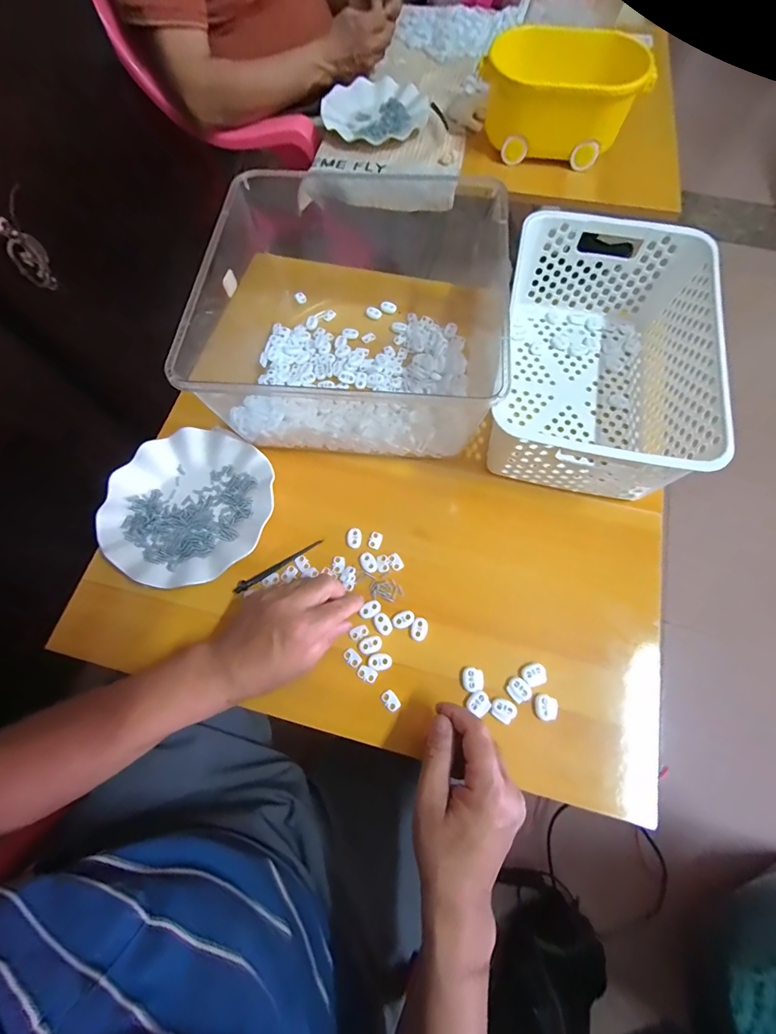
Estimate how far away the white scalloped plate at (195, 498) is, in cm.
44.8
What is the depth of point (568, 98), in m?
0.566
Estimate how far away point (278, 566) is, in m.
0.430
